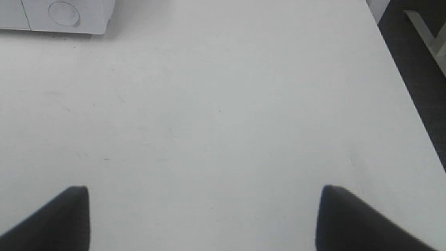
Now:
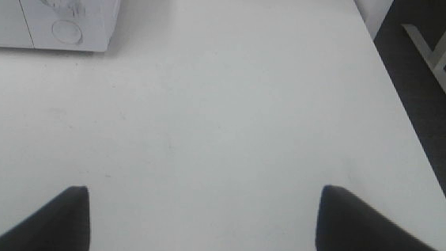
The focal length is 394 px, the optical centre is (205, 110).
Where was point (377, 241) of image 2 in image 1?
on the gripper
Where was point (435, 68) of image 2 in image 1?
[437, 54]
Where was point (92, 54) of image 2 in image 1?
[90, 36]
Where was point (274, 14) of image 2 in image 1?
out of view
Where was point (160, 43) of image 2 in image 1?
[159, 27]
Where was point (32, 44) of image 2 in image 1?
[29, 26]
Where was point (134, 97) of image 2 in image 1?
[133, 82]
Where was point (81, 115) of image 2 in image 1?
[79, 100]
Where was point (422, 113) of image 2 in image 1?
[423, 100]
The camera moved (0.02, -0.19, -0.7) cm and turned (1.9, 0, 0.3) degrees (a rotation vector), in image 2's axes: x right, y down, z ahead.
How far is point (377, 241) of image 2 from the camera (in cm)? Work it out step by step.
Match in image 1: it moves with the camera, so can't triangulate
Estimated depth ≈ 8.8 cm
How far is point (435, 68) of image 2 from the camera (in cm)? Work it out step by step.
Match in image 1: (437, 54)
Lens distortion: small
Without the rotation = (437, 54) rotated by (-1.9, 0, -0.3) degrees = (436, 66)
Parallax in y = 66 − 68 = -2 px, too small to triangulate
Estimated depth ≈ 169.5 cm
